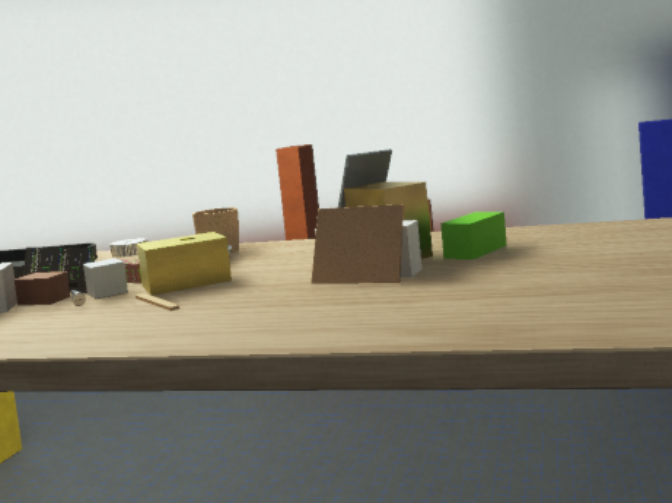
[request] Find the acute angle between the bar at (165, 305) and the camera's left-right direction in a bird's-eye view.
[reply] ~54°
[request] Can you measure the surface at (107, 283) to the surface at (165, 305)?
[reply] ~132 millimetres
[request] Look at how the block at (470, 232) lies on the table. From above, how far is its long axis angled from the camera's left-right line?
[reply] ~50°
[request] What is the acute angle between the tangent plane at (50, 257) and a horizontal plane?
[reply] ~73°
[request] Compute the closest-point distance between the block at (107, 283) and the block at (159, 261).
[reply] ~20 millimetres
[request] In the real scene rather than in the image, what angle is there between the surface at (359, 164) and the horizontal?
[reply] ~66°
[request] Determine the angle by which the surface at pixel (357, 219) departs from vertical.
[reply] ~25°
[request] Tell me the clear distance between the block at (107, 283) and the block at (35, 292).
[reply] ~21 millimetres
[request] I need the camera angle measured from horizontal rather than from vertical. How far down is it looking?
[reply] ~10°
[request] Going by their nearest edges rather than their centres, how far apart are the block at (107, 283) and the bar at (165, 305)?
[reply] ~44 millimetres
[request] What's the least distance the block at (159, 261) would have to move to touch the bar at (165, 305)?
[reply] ~7 millimetres
